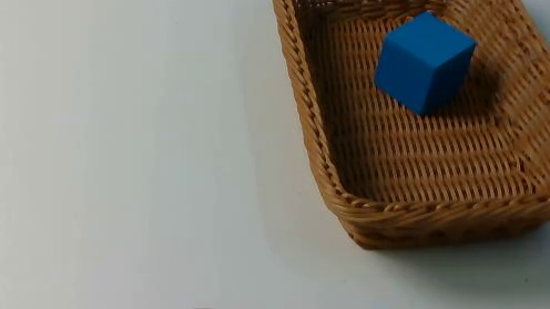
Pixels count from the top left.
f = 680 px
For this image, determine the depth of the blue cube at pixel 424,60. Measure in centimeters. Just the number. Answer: 51.3
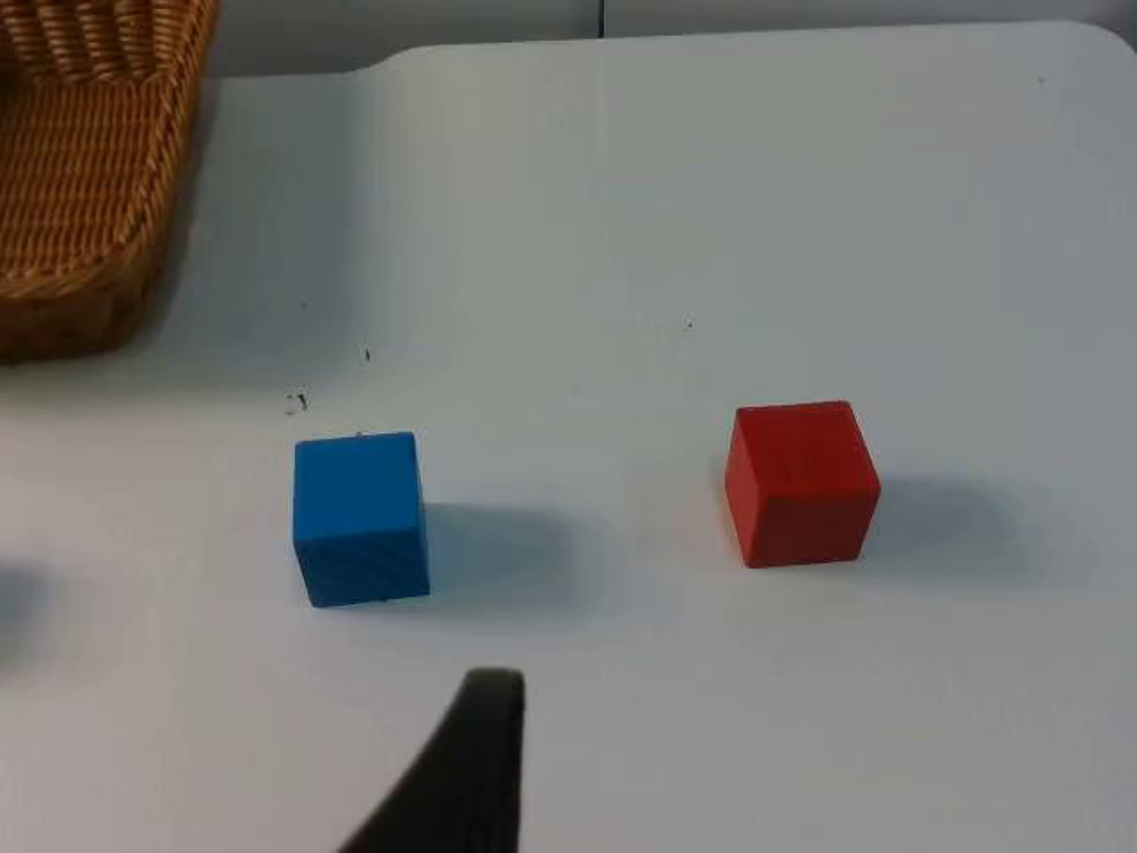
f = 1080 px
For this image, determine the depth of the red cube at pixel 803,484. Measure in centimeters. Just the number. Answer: 43.1
